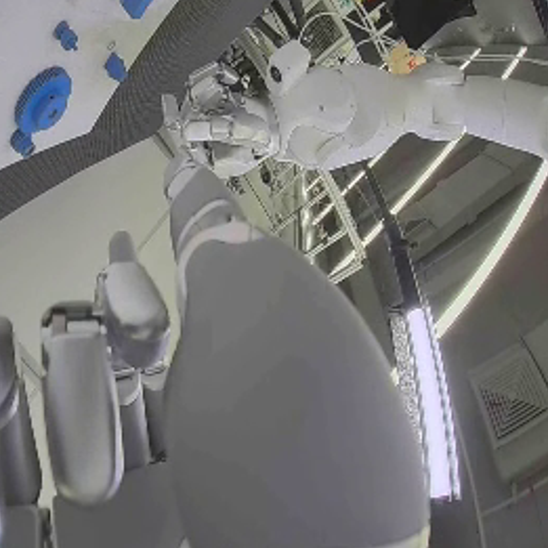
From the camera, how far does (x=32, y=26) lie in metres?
0.123

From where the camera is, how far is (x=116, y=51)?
254 mm

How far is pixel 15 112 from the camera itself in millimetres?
166

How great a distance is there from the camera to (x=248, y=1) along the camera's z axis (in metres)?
0.465

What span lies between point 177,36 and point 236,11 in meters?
0.169

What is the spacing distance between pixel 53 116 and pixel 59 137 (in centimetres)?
10.7

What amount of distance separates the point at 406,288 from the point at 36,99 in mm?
789

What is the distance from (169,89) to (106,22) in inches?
14.50

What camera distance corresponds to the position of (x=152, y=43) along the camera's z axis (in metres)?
0.314

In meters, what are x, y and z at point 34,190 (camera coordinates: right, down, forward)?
(-0.359, -0.113, 0.324)

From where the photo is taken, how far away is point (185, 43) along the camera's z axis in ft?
1.342

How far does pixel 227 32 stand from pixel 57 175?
0.425 metres

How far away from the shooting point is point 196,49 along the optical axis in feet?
1.551

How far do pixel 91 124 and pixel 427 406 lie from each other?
79.4 cm

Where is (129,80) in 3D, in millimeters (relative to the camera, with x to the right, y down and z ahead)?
(-200, -236, 347)

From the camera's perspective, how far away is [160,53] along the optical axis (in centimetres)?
36.5

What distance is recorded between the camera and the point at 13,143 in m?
0.187

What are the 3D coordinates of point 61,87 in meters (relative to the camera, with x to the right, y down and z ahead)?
(-0.186, -0.147, 0.192)
